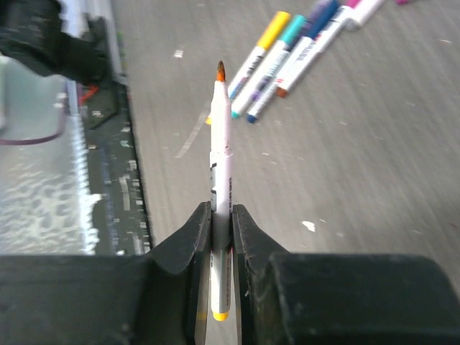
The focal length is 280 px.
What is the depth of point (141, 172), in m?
0.384
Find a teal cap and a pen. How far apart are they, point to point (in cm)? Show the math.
Teal cap: pixel (299, 21), depth ≈ 28.2 cm
Pen: pixel (221, 154), depth ≈ 13.0 cm
Difference across the image ≈ 16.4 cm
Depth difference = 28.2 - 13.0 = 15.2 cm
Distance = √(difference across the image² + depth difference²) = √(16.4² + 15.2²) = 22.4 cm
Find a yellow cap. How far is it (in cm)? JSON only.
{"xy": [221, 316], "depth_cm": 14.9}
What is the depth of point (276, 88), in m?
0.287
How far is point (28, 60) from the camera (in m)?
0.365
